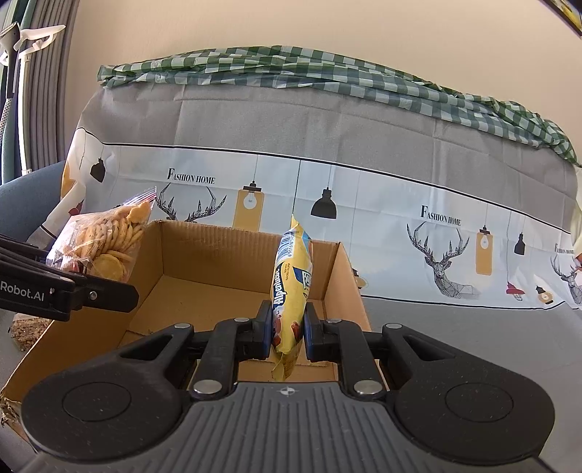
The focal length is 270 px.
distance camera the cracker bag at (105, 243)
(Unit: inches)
Approx. 5.7in
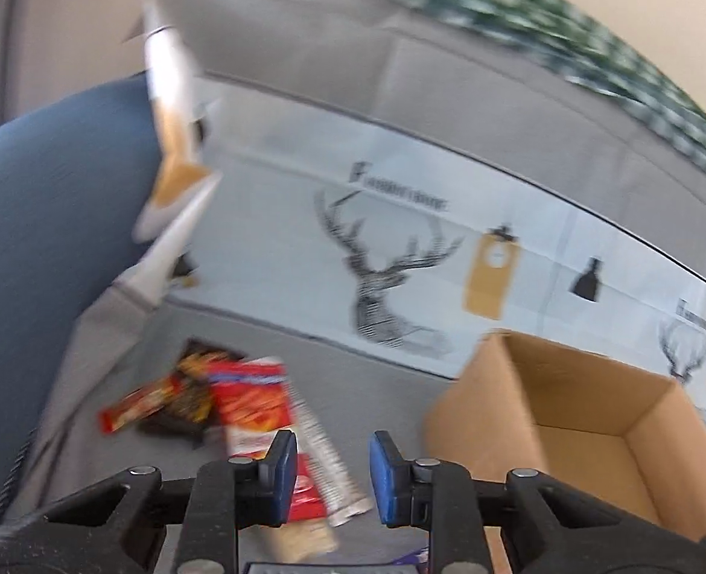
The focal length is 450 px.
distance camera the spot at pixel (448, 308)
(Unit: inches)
Approx. 22.7in
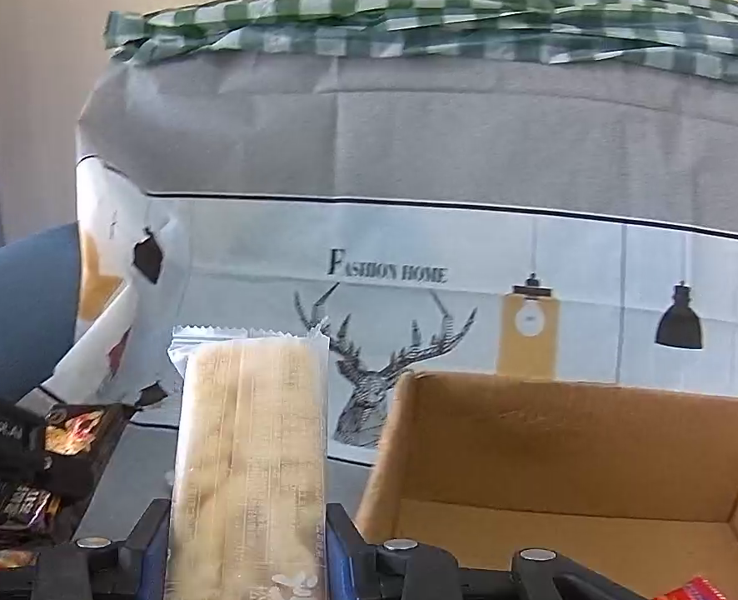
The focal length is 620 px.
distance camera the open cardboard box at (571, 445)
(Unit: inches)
Approx. 15.9in
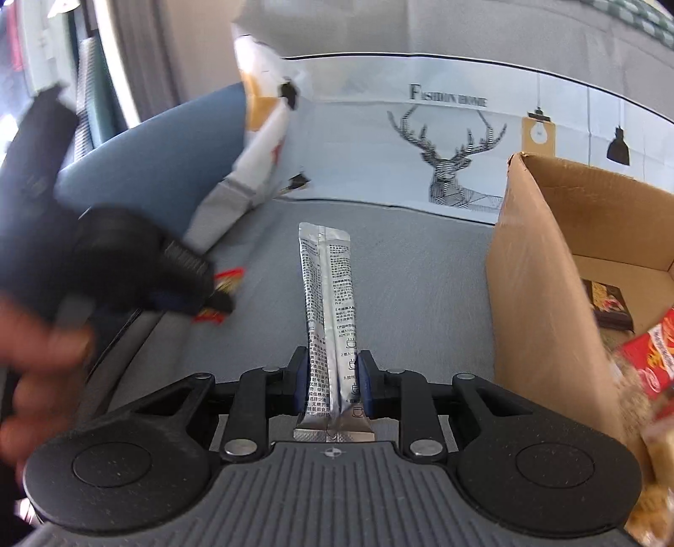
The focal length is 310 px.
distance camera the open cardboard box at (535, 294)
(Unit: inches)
Approx. 6.2in
